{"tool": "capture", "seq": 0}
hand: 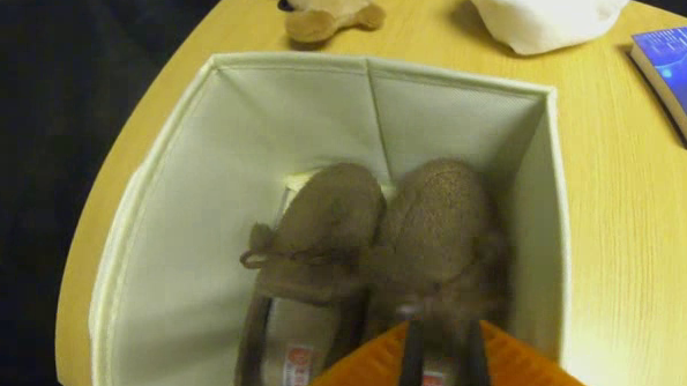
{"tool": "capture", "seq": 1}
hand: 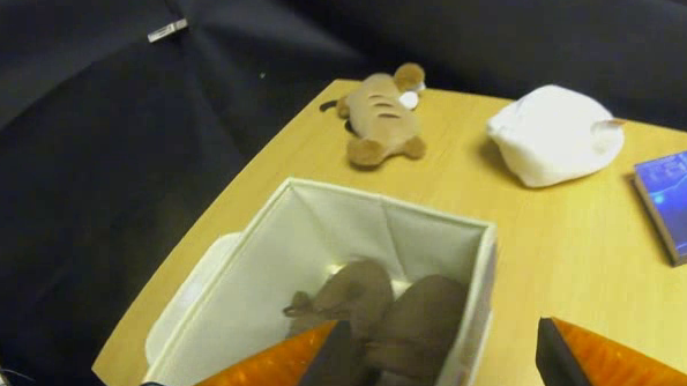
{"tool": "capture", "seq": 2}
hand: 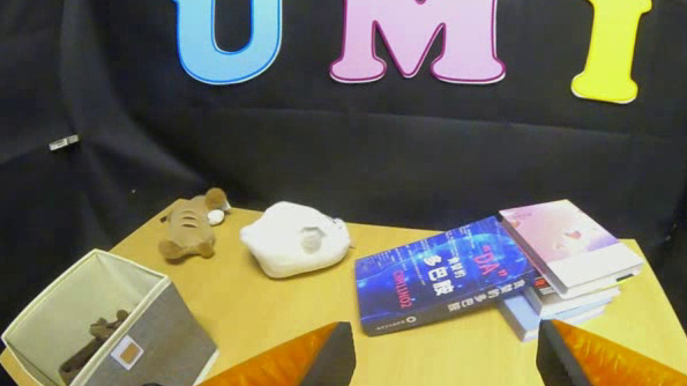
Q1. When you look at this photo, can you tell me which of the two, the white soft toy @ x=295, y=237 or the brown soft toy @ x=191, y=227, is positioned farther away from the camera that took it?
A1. The brown soft toy is more distant.

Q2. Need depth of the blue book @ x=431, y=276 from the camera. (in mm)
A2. I'd say 549 millimeters.

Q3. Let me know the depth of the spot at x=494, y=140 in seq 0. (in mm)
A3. Close to 199 millimeters.

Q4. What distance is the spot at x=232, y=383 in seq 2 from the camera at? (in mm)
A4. The depth is 105 millimeters.

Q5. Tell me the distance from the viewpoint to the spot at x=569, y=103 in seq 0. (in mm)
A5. 341 millimeters from the camera.

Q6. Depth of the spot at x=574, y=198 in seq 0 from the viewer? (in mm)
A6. Maybe 299 millimeters.

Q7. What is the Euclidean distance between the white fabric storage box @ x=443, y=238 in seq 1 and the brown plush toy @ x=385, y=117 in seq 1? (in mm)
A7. I'd say 341 millimeters.

